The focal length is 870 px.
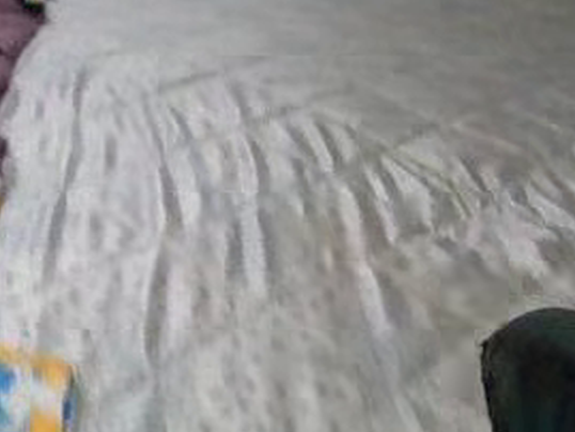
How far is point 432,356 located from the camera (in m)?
0.527

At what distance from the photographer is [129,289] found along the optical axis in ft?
1.710

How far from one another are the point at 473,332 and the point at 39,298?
26.7 cm

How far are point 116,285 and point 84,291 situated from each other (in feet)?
0.068

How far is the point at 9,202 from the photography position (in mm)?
575

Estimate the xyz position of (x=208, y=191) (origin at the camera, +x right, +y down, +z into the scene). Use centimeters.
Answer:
(-5.9, -1.7, 64.7)

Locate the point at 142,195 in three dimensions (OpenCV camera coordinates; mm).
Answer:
(-105, -14, 621)

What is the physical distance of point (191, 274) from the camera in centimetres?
54.8

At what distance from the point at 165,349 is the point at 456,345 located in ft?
0.590

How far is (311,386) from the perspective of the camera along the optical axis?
48.0 cm

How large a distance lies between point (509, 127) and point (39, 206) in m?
0.481

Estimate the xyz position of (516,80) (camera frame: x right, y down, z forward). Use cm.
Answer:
(24.1, -14.3, 99.1)

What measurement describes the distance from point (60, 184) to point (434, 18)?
0.671m

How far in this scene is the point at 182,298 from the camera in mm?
524

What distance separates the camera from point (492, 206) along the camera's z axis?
719 millimetres

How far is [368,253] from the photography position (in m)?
0.614

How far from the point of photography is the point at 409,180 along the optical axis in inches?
28.65
